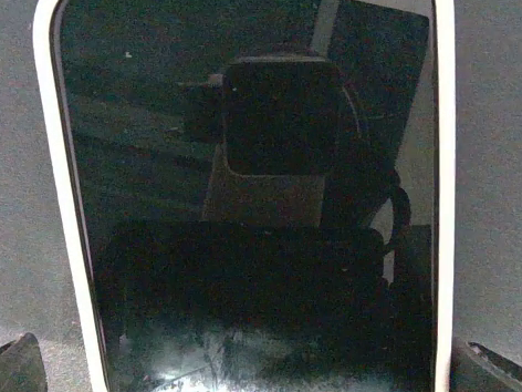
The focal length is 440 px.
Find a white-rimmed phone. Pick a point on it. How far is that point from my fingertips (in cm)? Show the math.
Where the fingertips would meet: at (243, 365), depth ≈ 9.6 cm
White-rimmed phone: at (250, 100), depth ≈ 8.2 cm
Forward = object depth − fingertip depth = 8.2 − 9.6 = -1.4 cm
Right of the fingertips ≈ 0.1 cm
Down from the fingertips ≈ -5.5 cm
Distance = √(forward² + right² + down²) = √((-1.4)² + 0.1² + (-5.5)²) = 5.7 cm
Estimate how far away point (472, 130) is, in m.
0.090
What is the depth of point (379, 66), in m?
0.079
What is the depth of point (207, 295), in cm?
9.1
